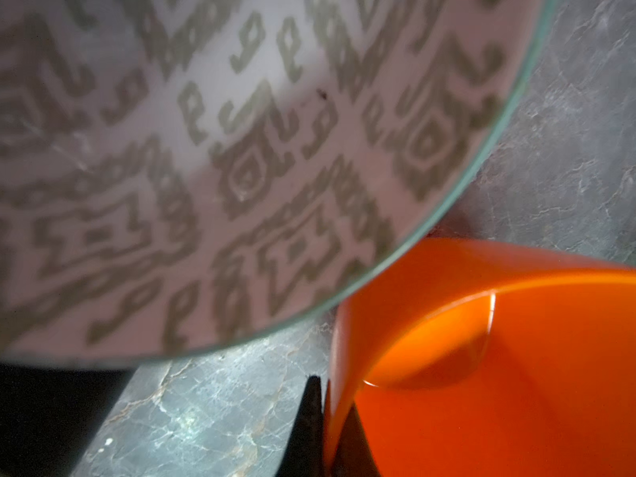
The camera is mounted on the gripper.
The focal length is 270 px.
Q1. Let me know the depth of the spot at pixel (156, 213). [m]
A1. 0.066 m.

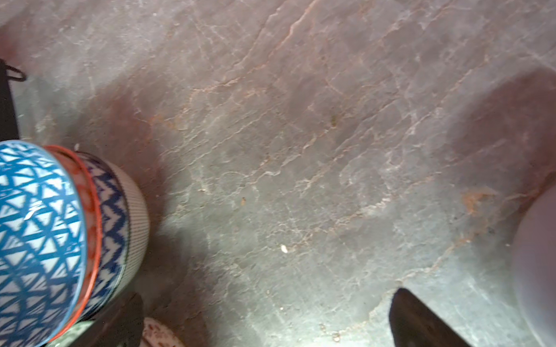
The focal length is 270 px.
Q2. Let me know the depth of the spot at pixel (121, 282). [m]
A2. 0.176 m.

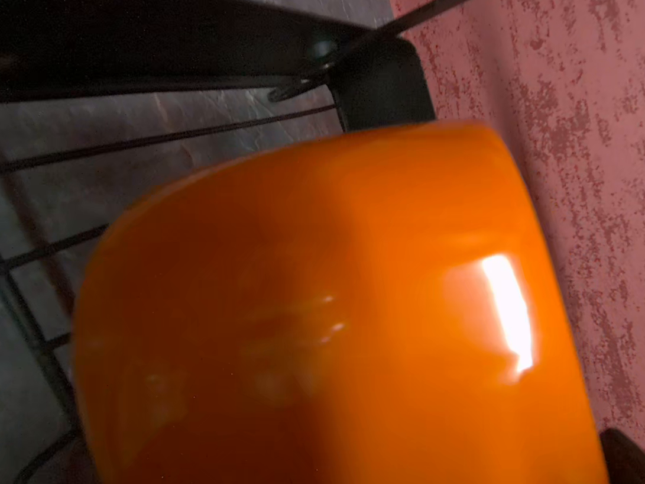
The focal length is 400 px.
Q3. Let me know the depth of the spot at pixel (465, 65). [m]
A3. 0.352 m.

